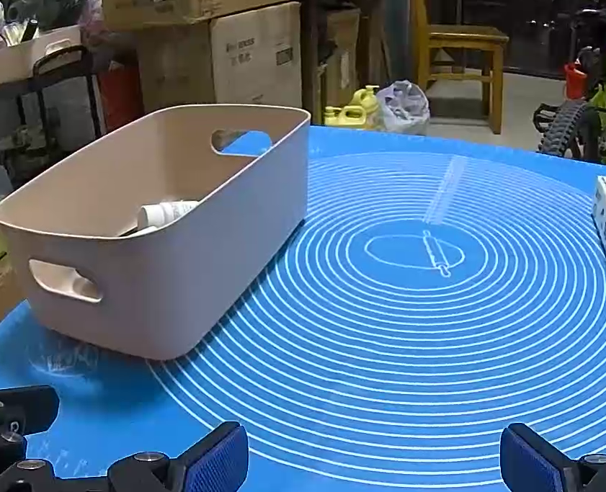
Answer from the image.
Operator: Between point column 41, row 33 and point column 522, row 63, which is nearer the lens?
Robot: Point column 41, row 33
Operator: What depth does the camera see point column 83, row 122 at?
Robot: 1.31 m
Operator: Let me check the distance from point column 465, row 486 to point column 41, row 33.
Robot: 1.27 m
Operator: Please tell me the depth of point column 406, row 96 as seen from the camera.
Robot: 2.04 m
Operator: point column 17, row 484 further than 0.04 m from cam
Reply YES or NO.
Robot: YES
